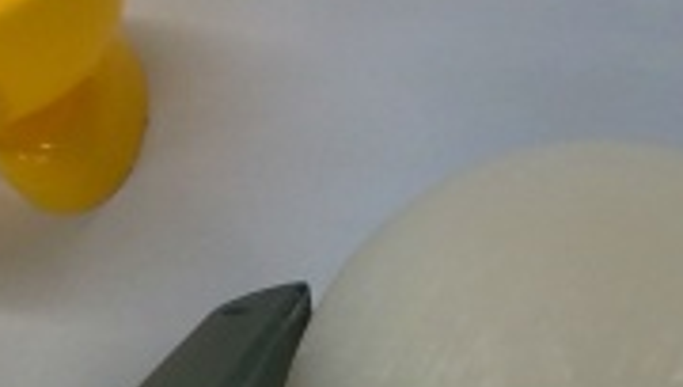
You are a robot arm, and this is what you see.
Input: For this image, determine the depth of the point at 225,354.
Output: That's 8.2 cm.
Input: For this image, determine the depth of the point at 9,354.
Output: That's 18.2 cm.
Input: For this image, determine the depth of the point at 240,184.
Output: That's 18.6 cm.
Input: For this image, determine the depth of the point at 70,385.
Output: That's 17.4 cm.
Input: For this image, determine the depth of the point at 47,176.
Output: That's 18.8 cm.
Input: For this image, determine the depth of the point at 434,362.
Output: That's 6.6 cm.
